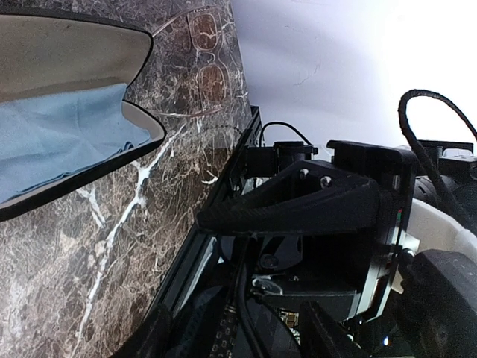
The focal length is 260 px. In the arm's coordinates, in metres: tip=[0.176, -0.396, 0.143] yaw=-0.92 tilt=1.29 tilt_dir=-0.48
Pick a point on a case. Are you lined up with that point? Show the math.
Case: pixel (55, 51)
Going straight down, the gripper lands at: (238, 315)
Error right in the image ≈ -0.016 m
Error up in the image ≈ 0.129 m
Image right, in the arm's axes = (cos(yaw), sin(yaw)) = (cos(-0.92), sin(-0.92)) = (0.606, -0.796)
Image up, in the arm's axes = (-sin(yaw), cos(yaw)) = (0.796, 0.606)
Move = error right * image right + error up * image up = -0.016 * (0.606, -0.796) + 0.129 * (0.796, 0.606) = (0.093, 0.091) m
Goal = tip + move = (0.176, -0.396) + (0.093, 0.091) = (0.269, -0.305) m
Distance to move = sqrt(0.093^2 + 0.091^2) = 0.130 m
Lined up (within 0.02 m)? 0.130 >= 0.02, so no
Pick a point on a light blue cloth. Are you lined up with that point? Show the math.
Light blue cloth: pixel (55, 136)
Going straight down, the gripper lands at: (238, 315)
Error right in the image ≈ -0.011 m
Error up in the image ≈ 0.079 m
Image right, in the arm's axes = (cos(yaw), sin(yaw)) = (cos(-0.92), sin(-0.92)) = (0.606, -0.796)
Image up, in the arm's axes = (-sin(yaw), cos(yaw)) = (0.796, 0.606)
Move = error right * image right + error up * image up = -0.011 * (0.606, -0.796) + 0.079 * (0.796, 0.606) = (0.056, 0.057) m
Goal = tip + move = (0.176, -0.396) + (0.056, 0.057) = (0.232, -0.339) m
Distance to move = sqrt(0.056^2 + 0.057^2) = 0.080 m
Lined up (within 0.02 m)? 0.080 >= 0.02, so no
